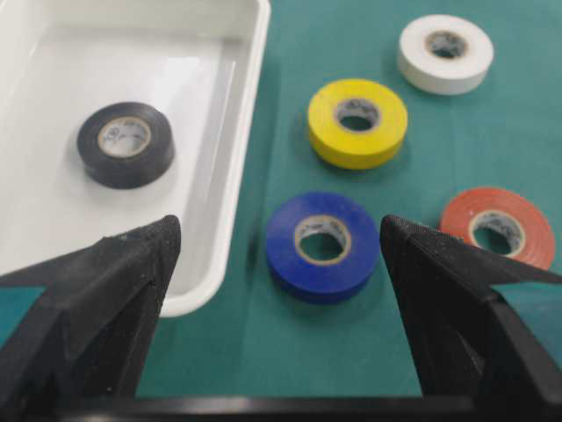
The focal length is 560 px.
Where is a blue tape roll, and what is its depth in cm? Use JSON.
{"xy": [317, 281], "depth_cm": 34.6}
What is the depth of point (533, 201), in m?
0.399
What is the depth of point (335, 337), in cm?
34.6
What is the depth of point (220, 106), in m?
0.443
